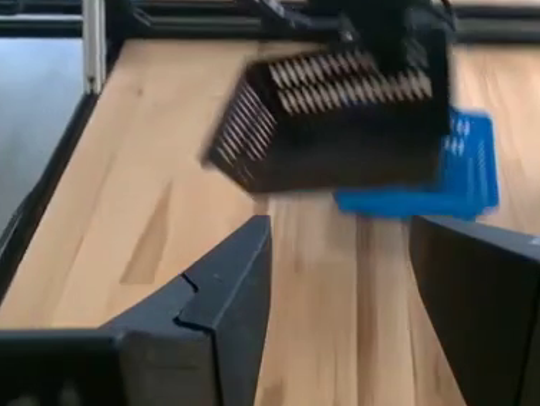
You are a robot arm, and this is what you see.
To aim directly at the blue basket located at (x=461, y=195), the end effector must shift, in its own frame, down.
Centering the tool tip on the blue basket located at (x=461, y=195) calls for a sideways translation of 14 cm right.
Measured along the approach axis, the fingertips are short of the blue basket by 31 cm.
